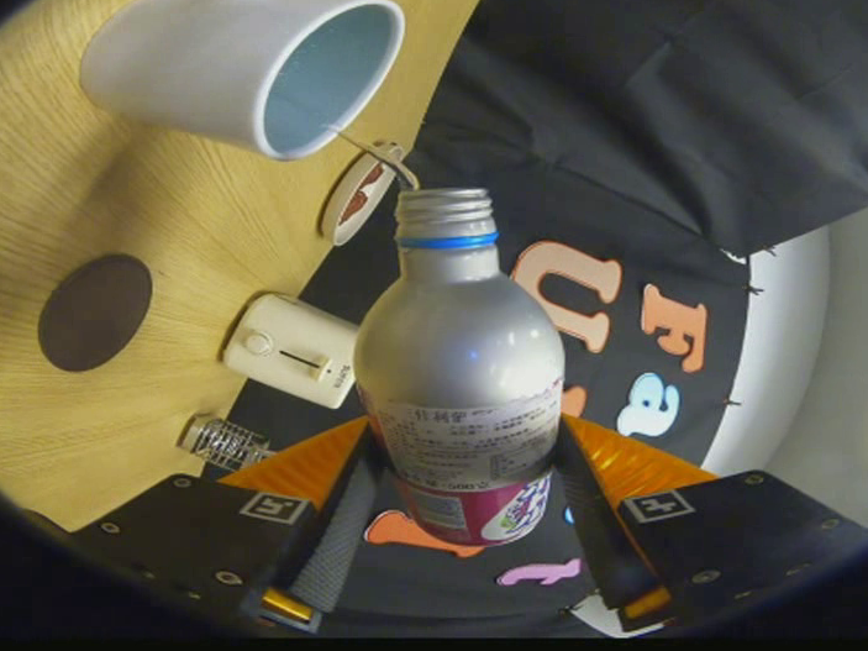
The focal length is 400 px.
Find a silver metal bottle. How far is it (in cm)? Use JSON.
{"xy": [461, 342], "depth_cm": 10.0}
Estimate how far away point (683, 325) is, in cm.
100.0
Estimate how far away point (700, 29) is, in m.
0.515
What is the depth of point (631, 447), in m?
0.106
